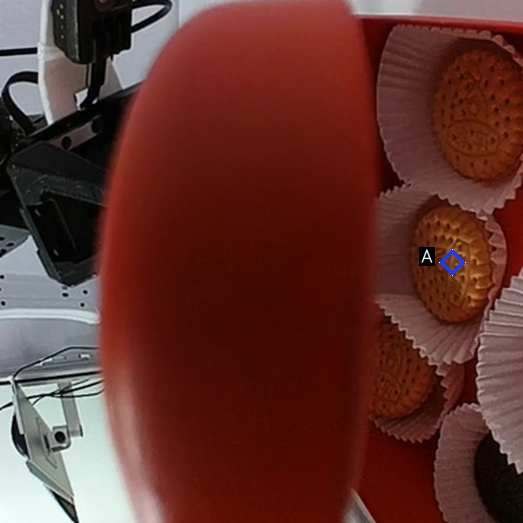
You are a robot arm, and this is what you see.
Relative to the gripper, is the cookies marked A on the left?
no

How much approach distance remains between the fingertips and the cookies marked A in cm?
Close to 9.0 cm.

